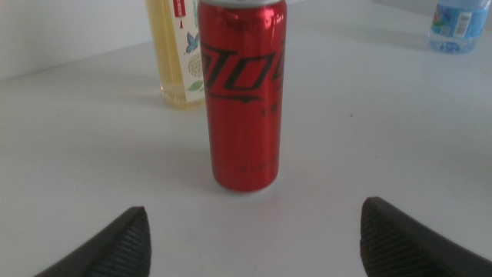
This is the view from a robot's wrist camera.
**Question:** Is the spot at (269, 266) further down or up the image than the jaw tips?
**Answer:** down

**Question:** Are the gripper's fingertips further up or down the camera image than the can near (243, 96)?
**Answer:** down

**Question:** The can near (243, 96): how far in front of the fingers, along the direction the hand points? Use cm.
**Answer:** 11.4 cm

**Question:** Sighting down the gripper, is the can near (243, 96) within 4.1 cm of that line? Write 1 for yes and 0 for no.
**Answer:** 1

